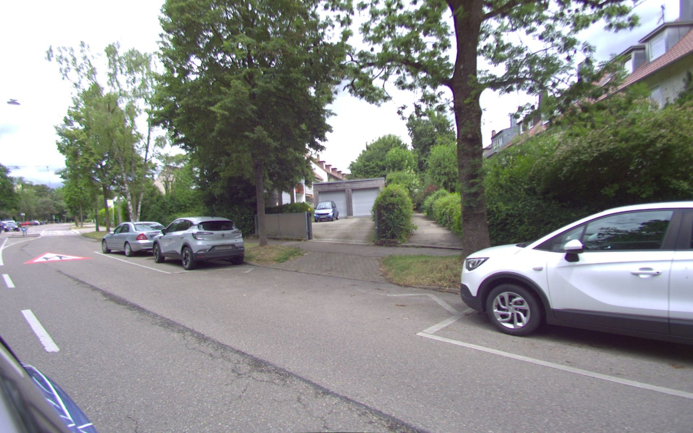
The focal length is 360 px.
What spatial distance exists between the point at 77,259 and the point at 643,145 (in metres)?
19.3

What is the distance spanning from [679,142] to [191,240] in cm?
1224

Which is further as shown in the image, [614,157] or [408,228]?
[408,228]

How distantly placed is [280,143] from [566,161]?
8.04 metres

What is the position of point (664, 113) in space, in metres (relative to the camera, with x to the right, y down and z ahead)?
(7.26, -2.22, 8.10)

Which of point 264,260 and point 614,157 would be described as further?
point 264,260

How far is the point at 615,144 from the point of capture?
8447mm

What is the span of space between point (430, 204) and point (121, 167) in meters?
27.0

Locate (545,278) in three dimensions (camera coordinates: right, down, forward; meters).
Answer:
(2.34, 0.70, 4.13)

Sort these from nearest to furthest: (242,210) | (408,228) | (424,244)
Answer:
(424,244)
(408,228)
(242,210)

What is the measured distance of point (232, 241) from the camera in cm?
1115

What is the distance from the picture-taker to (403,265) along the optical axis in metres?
9.33

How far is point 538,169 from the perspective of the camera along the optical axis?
10.4 metres

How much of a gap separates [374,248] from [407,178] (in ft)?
66.1

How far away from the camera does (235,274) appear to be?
1012 cm

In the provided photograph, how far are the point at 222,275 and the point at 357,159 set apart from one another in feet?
114

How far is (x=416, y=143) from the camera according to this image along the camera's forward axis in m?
58.9

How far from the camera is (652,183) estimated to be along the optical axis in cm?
864

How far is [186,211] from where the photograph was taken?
2827 cm

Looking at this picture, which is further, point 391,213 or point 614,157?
point 391,213

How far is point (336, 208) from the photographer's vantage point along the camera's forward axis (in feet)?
99.5

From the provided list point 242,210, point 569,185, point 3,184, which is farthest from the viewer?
point 3,184

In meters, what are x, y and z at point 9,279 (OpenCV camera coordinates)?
(-8.99, 1.70, 9.75)
